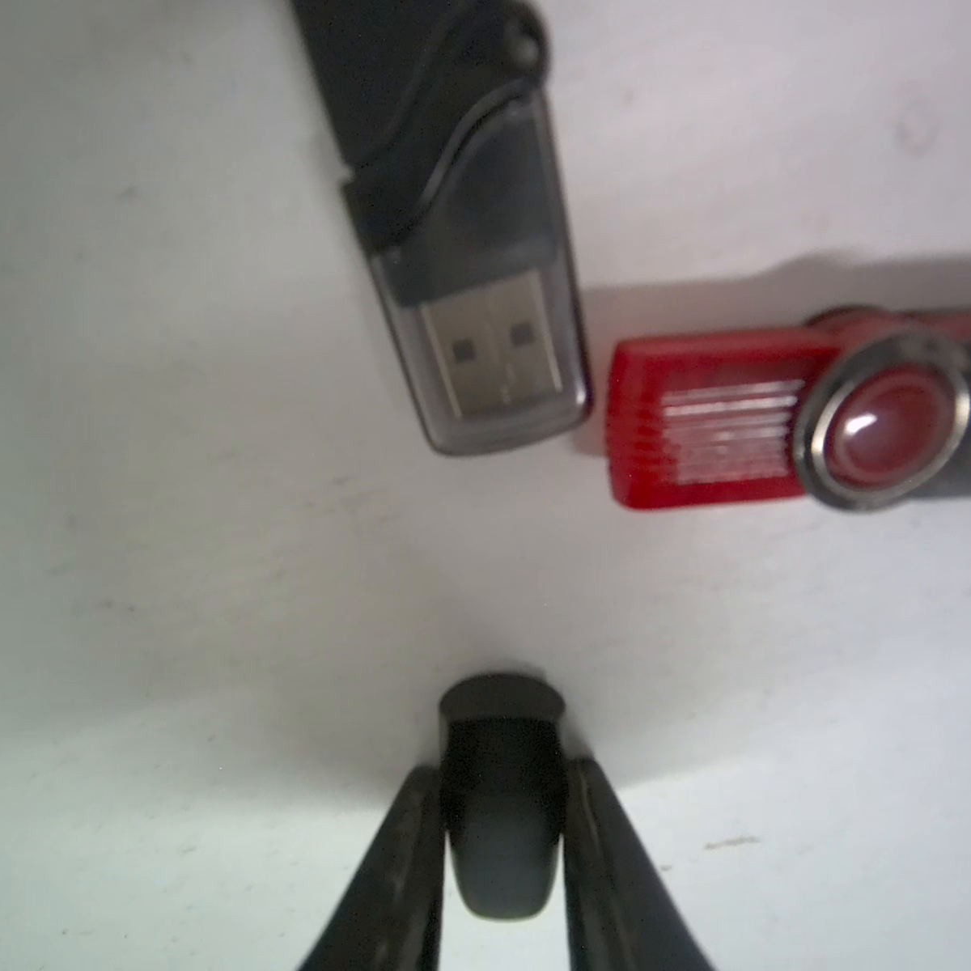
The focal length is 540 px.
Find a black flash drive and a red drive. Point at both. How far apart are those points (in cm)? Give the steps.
Black flash drive: at (427, 72), depth ~ 4.4 cm
Red drive: at (864, 409), depth ~ 5.3 cm
Gap in the image plane ~ 4.8 cm
Depth gap = 5.3 - 4.4 = 0.9 cm
Distance = sqrt(gap in the image plane**2 + depth gap**2) = sqrt(4.8**2 + 0.9**2) = 4.9 cm
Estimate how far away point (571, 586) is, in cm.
7.6
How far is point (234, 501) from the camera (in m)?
0.070
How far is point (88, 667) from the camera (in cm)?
8.3
